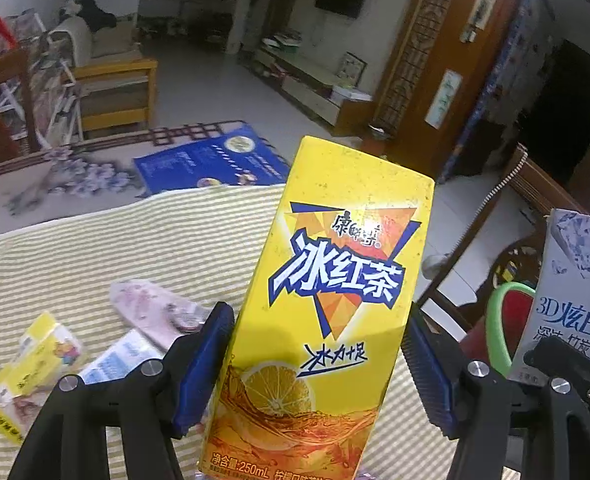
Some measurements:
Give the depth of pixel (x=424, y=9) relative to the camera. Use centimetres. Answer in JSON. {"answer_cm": 173.3}
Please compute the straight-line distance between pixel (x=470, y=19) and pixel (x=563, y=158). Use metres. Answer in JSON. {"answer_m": 2.224}
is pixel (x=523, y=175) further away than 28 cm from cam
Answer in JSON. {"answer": true}
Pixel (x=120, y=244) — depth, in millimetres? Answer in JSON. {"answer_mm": 357}
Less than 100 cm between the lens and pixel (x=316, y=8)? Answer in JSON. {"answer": false}
